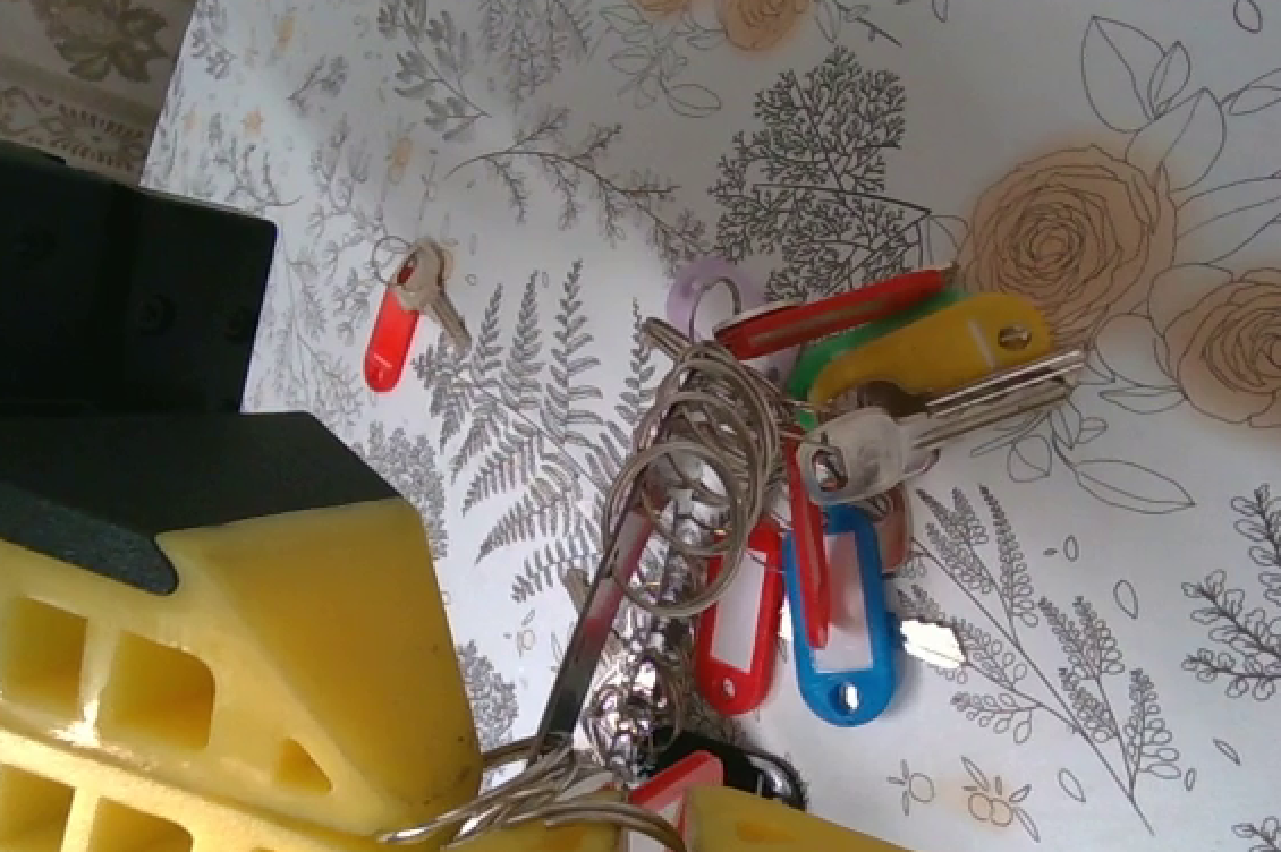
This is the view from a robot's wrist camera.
### Need to know how long the yellow tag located at (982,334) is before moving on.
46 mm

### How wide is the yellow tag located at (982,334), so I know how far to open the claw?
14 mm

### Estimate the true distance between the red-tagged key located at (765,331) and the silver key located at (871,447).
35 mm

